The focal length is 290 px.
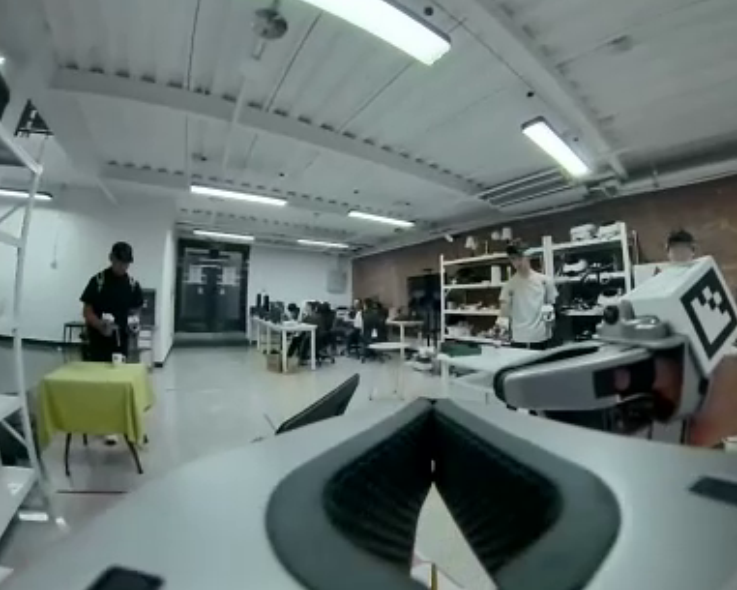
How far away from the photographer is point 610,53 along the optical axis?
3.936ft

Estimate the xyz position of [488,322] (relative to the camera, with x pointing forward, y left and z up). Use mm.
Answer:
(4282, -1840, -451)

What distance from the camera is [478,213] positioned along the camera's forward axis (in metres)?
4.311

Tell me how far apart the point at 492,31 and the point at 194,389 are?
187.31 inches

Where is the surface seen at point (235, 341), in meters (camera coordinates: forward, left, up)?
(5.542, 2.563, -0.912)

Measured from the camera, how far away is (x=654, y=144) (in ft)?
6.796

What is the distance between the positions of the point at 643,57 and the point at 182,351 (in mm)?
7777

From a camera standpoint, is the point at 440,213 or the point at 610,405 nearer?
the point at 610,405

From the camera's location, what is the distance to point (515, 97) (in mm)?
1950

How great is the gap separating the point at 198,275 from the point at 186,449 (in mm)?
3867

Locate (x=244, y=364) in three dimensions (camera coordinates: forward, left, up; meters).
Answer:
(5.107, 2.192, -1.242)

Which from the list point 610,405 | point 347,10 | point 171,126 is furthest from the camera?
point 171,126

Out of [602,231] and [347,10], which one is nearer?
[347,10]

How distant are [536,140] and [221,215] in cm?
513.6

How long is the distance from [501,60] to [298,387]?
166.83 inches

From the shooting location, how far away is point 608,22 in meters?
0.966

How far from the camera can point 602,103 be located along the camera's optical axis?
173.7cm

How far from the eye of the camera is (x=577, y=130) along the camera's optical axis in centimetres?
219.6

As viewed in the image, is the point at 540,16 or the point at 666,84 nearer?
the point at 540,16

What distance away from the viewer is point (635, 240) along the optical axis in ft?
8.851

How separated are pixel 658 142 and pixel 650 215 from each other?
3.152 ft

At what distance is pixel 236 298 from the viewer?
547.8 centimetres

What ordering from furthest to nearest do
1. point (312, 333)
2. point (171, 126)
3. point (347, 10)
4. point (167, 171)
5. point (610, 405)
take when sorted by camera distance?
point (312, 333), point (167, 171), point (171, 126), point (347, 10), point (610, 405)
